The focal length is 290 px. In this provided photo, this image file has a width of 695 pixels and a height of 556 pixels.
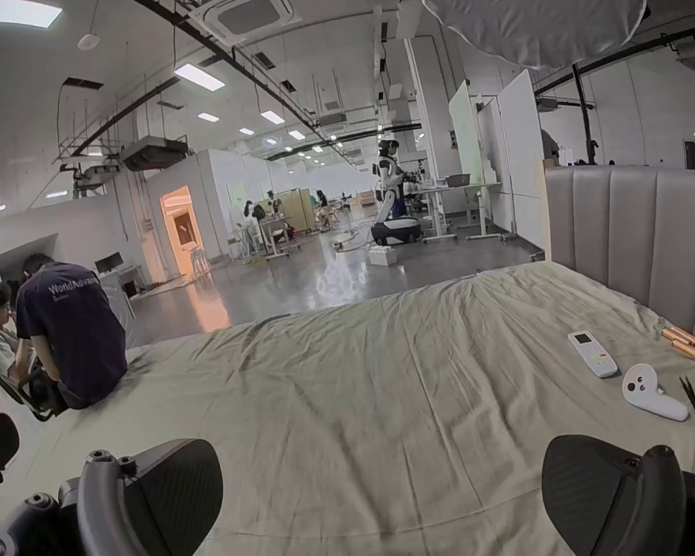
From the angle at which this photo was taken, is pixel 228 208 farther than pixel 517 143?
Yes

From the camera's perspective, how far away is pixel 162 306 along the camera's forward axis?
447.8 centimetres

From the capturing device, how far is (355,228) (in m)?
6.251

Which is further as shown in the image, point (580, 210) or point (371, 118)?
point (371, 118)

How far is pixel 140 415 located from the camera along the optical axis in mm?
575

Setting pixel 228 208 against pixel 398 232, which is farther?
pixel 228 208

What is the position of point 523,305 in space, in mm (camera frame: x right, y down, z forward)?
(457, 65, 651)

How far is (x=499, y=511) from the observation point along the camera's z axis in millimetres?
222

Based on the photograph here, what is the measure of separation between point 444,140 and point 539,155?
3472mm

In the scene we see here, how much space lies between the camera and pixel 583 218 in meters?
0.645

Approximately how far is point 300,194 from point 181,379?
6668 mm

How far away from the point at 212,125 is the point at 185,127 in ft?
2.506

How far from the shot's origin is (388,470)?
0.331 m

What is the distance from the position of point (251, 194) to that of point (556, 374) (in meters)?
7.748

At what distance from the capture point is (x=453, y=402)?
1.382 ft

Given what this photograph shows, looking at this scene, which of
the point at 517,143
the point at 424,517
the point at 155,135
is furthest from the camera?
the point at 155,135

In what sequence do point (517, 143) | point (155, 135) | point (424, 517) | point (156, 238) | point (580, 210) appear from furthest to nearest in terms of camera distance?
point (156, 238) → point (155, 135) → point (517, 143) → point (580, 210) → point (424, 517)

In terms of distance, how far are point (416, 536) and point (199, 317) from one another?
11.973 ft

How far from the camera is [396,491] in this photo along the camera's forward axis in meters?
0.294

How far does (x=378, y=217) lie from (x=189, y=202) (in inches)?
207.39

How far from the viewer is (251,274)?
4797 millimetres

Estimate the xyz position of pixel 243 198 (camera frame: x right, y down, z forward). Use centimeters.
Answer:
(-281.6, -213.8, 733.3)

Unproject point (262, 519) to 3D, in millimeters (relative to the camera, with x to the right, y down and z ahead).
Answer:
(-126, 316, 285)
